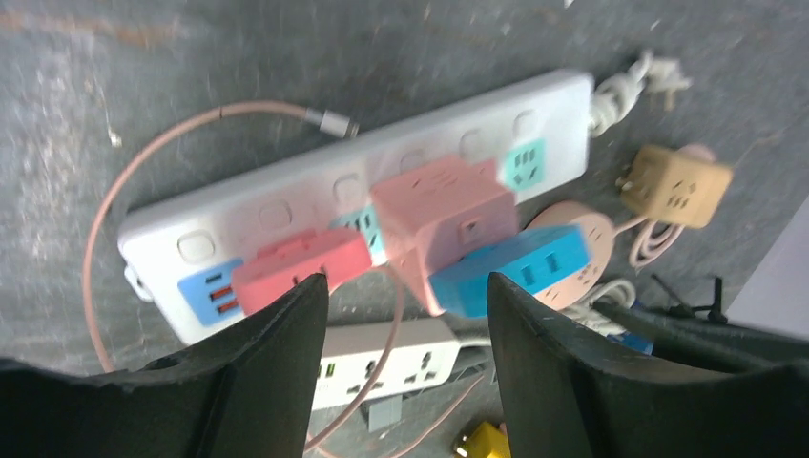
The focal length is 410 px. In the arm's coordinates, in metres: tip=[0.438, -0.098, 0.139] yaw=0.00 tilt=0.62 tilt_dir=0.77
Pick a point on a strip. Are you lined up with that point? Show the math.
Strip: pixel (286, 196)
Where the gripper would land if lowered straight down: (324, 192)
Offset right in the image ≈ -0.020 m
Offset up in the image ≈ 0.002 m
Image right, in the arm's axes = (cos(yaw), sin(yaw)) = (cos(0.00), sin(0.00)) = (1.000, 0.000)
Image up, in the arm's axes = (-sin(yaw), cos(yaw)) = (0.000, 1.000)
Move = offset right · image right + offset up · image up = -0.020 · (1.000, 0.000) + 0.002 · (0.000, 1.000) = (-0.020, 0.002) m
Target = tip + move = (0.438, -0.098) + (-0.020, 0.002) = (0.418, -0.096) m
Length of the move = √((-0.020)² + 0.002²) = 0.02010 m
Lined up (within 0.02 m)? 0.02010 ≥ 0.02, so no
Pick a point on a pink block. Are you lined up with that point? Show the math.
Pink block: pixel (444, 215)
Where the gripper would land if lowered straight down: (324, 192)
Offset right in the image ≈ 0.043 m
Offset up in the image ≈ 0.000 m
Image right, in the arm's axes = (cos(yaw), sin(yaw)) = (cos(0.00), sin(0.00)) = (1.000, 0.000)
Image up, in the arm's axes = (-sin(yaw), cos(yaw)) = (0.000, 1.000)
Move = offset right · image right + offset up · image up = 0.043 · (1.000, 0.000) + 0.000 · (0.000, 1.000) = (0.043, 0.000) m
Target = tip + move = (0.438, -0.098) + (0.043, 0.000) = (0.481, -0.098) m
Length of the move = √(0.043² + 0.000²) = 0.043 m
Lined up (within 0.02 m)? 0.043 ≥ 0.02, so no
